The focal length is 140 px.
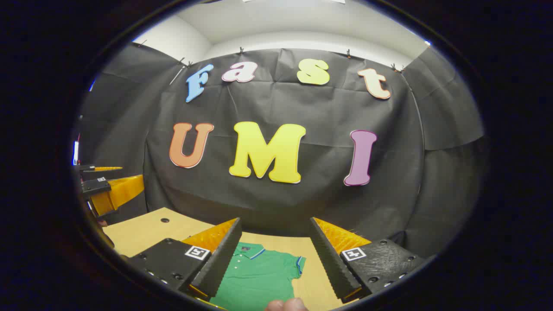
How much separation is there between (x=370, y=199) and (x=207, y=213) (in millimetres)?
861

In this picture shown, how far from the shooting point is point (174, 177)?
70.6cm

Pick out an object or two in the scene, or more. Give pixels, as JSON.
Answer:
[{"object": "shirt", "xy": [257, 276]}, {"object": "table", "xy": [142, 229]}]

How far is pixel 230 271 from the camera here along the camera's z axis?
347mm

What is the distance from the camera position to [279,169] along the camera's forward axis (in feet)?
2.055

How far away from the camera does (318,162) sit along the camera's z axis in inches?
23.76

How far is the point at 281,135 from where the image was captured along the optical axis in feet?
2.086

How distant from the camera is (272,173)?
0.631 metres

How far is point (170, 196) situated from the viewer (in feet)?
2.355

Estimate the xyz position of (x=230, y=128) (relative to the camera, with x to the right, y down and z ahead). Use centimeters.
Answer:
(-22.6, -23.7, 69.1)

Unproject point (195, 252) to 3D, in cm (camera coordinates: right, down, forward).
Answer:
(-4.8, 5.9, 6.2)

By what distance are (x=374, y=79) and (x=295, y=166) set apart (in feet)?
2.872

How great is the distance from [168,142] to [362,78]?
1365mm

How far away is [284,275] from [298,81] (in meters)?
1.054

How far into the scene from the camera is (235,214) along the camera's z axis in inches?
25.86
